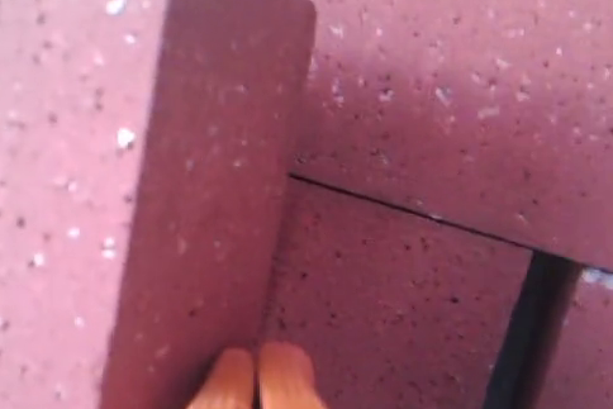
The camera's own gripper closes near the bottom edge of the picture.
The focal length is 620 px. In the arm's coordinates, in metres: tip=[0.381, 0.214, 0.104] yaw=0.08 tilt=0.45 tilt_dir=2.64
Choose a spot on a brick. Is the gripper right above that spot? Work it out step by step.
Brick: at (14, 228)
Going straight down, the gripper lands at: (342, 312)
Error right in the image ≈ -0.027 m
Error up in the image ≈ 0.033 m
Image right, in the arm's axes = (cos(yaw), sin(yaw)) = (cos(0.08), sin(0.08)) = (0.997, 0.080)
Image up, in the arm's axes = (-sin(yaw), cos(yaw)) = (-0.080, 0.997)
Move = error right · image right + error up · image up = -0.027 · (0.997, 0.080) + 0.033 · (-0.080, 0.997) = (-0.030, 0.031) m
Goal = tip + move = (0.381, 0.214) + (-0.030, 0.031) = (0.351, 0.245) m
Length of the move = √((-0.030)² + 0.031²) = 0.043 m
Lined up (within 0.02 m)? 0.043 ≥ 0.02, so no
